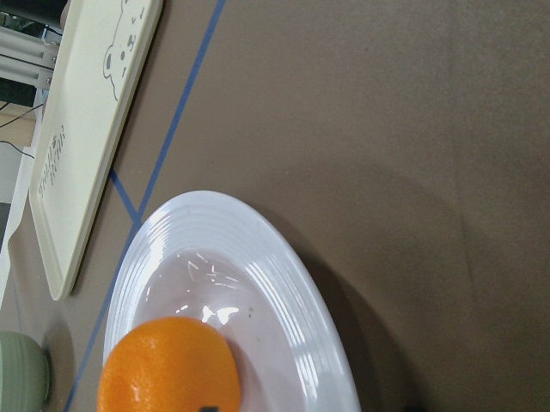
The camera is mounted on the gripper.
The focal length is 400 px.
What's the z-distance of the spot at (278,117) from the camera? Tell me briefly. -> Depth: 0.220 m.
Report the depth value at the spot at (168,305). Answer in a sentence. -> Its depth is about 0.252 m.
Which is closest to the camera between the spot at (205,370) and the spot at (443,324)? Answer in a sentence. -> I'd say the spot at (443,324).
